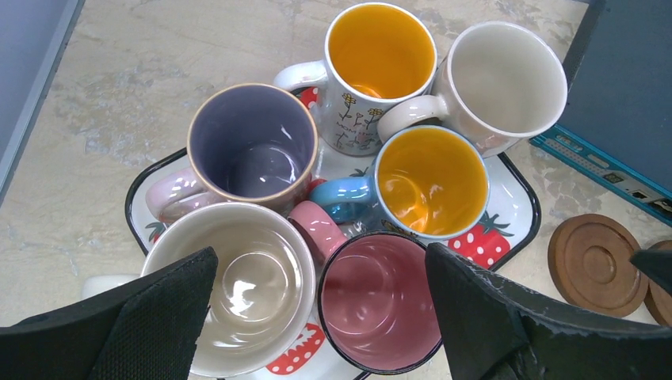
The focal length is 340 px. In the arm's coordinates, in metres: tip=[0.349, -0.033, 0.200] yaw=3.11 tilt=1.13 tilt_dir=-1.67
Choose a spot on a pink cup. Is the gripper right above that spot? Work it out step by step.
Pink cup: pixel (379, 322)
Spot straight below the gripper: (315, 261)
Error right in the picture ≈ 0.065 m
Error up in the picture ≈ -0.041 m
Picture right, in the arm's axes = (cos(yaw), sin(yaw)) = (cos(3.11), sin(3.11)) = (-1.000, 0.032)
Picture up, in the arm's axes = (-sin(yaw), cos(yaw)) = (-0.032, -1.000)
Move = error right × picture right + error up × picture up = 0.065 × (-1.000, 0.032) + (-0.041) × (-0.032, -1.000) = (-0.064, 0.043) m
New position = tip + move = (0.349, -0.033) + (-0.064, 0.043) = (0.285, 0.010) m
Length of the move = √((-0.064)² + 0.043²) = 0.077 m
Lined up (within 0.02 m)? 0.077 ≥ 0.02, so no
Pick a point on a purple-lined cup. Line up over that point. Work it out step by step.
Purple-lined cup: pixel (253, 131)
Spot straight below the gripper: (315, 261)
Error right in the picture ≈ -0.052 m
Error up in the picture ≈ 0.117 m
Picture right, in the arm's axes = (cos(yaw), sin(yaw)) = (cos(3.11), sin(3.11)) = (-1.000, 0.032)
Picture up, in the arm's axes = (-sin(yaw), cos(yaw)) = (-0.032, -1.000)
Move = error right × picture right + error up × picture up = -0.052 × (-1.000, 0.032) + 0.117 × (-0.032, -1.000) = (0.048, -0.119) m
New position = tip + move = (0.349, -0.033) + (0.048, -0.119) = (0.397, -0.152) m
Length of the move = √(0.048² + (-0.119)²) = 0.128 m
Lined up already (within 0.02 m)? 0.128 ≥ 0.02, so no
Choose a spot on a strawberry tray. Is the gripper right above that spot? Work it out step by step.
Strawberry tray: pixel (505, 229)
Spot straight below the gripper: (315, 261)
Error right in the picture ≈ 0.209 m
Error up in the picture ≈ 0.049 m
Picture right, in the arm's axes = (cos(yaw), sin(yaw)) = (cos(3.11), sin(3.11)) = (-1.000, 0.032)
Picture up, in the arm's axes = (-sin(yaw), cos(yaw)) = (-0.032, -1.000)
Move = error right × picture right + error up × picture up = 0.209 × (-1.000, 0.032) + 0.049 × (-0.032, -1.000) = (-0.211, -0.042) m
New position = tip + move = (0.349, -0.033) + (-0.211, -0.042) = (0.138, -0.075) m
Length of the move = √((-0.211)² + (-0.042)²) = 0.215 m
Lined up (within 0.02 m)? 0.215 ≥ 0.02, so no
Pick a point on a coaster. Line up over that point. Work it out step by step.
Coaster: pixel (601, 283)
Spot straight below the gripper: (315, 261)
Error right in the picture ≈ 0.311 m
Error up in the picture ≈ -0.005 m
Picture right, in the arm's axes = (cos(yaw), sin(yaw)) = (cos(3.11), sin(3.11)) = (-1.000, 0.032)
Picture up, in the arm's axes = (-sin(yaw), cos(yaw)) = (-0.032, -1.000)
Move = error right × picture right + error up × picture up = 0.311 × (-1.000, 0.032) + (-0.005) × (-0.032, -1.000) = (-0.311, 0.015) m
New position = tip + move = (0.349, -0.033) + (-0.311, 0.015) = (0.038, -0.018) m
Length of the move = √((-0.311)² + 0.015²) = 0.311 m
Lined up already (within 0.02 m)? 0.311 ≥ 0.02, so no
